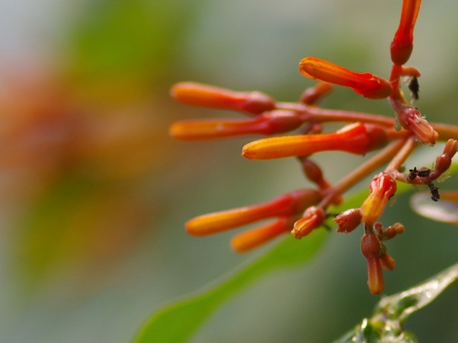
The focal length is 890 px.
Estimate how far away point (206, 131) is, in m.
0.13
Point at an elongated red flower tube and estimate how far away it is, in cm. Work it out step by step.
Location: (318, 143)
Opposite edges: (242, 151), (386, 134)
Span in pixels = √((386 − 242)² + (151 − 134)²) = 145 px
Real span ≈ 1.9 cm
Distance from the camera = focal length × real span ÷ span in pixels = 890 × 1.9 ÷ 145 = 11.7 cm
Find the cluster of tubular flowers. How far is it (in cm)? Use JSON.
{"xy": [345, 139], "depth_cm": 11.7}
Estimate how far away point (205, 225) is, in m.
0.13
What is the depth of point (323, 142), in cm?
11.6
